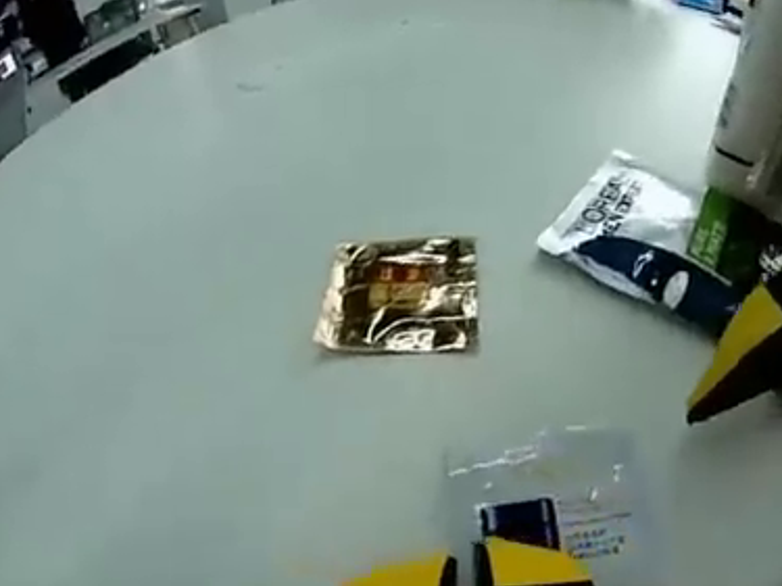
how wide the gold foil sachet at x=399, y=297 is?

Something like 6 centimeters.

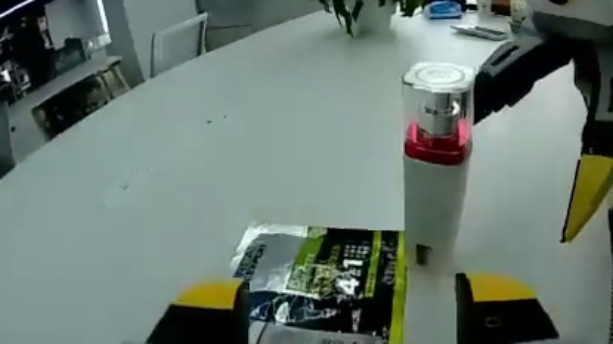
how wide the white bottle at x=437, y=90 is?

Something like 4 centimeters.

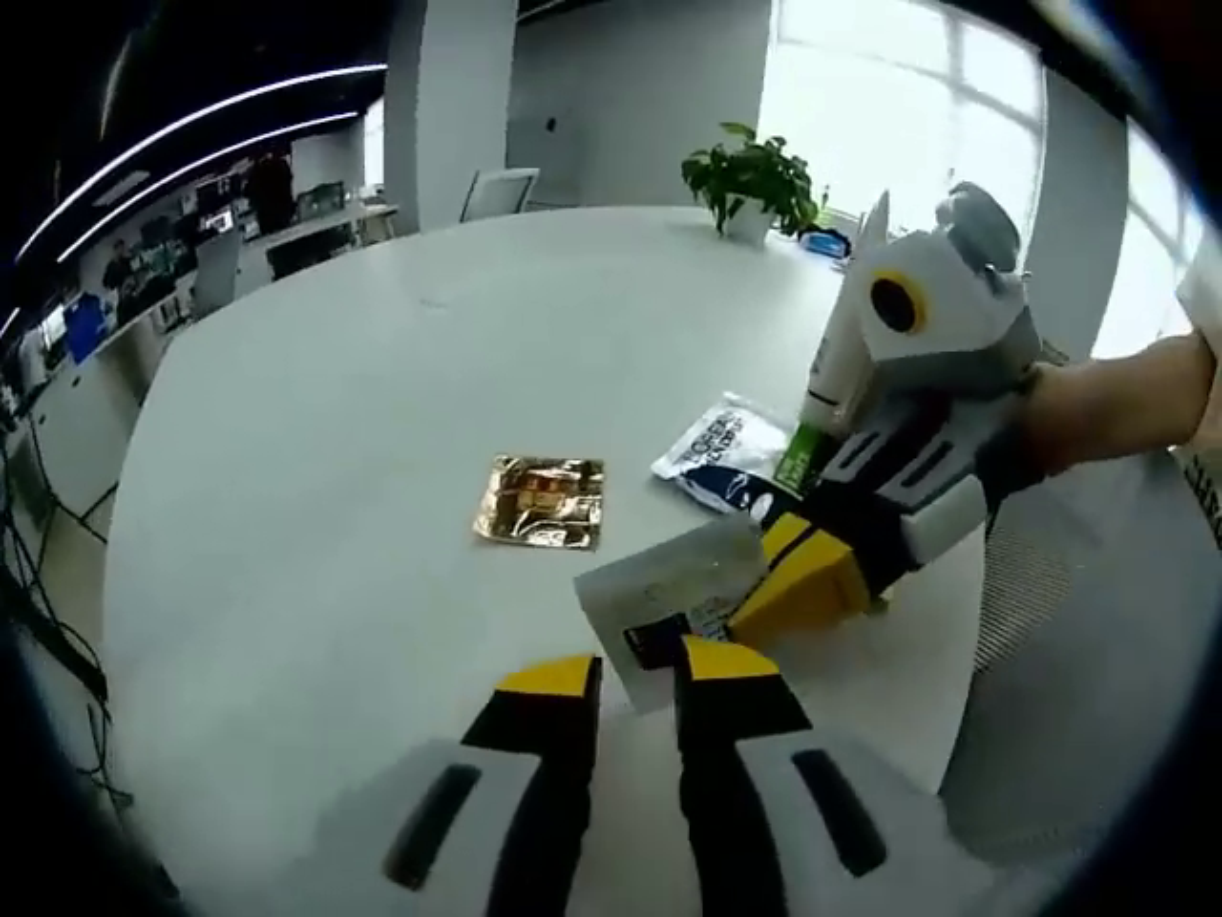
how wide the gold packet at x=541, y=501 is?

Something like 6 centimeters.

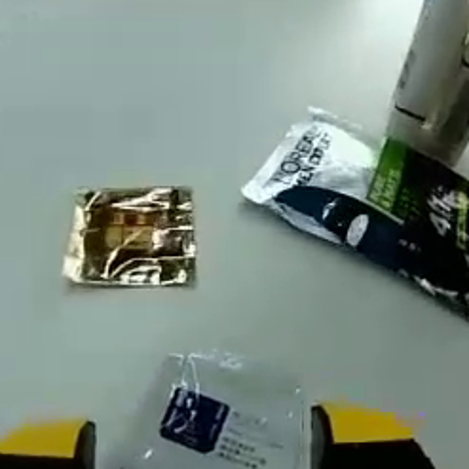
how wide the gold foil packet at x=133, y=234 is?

Something like 6 centimeters.

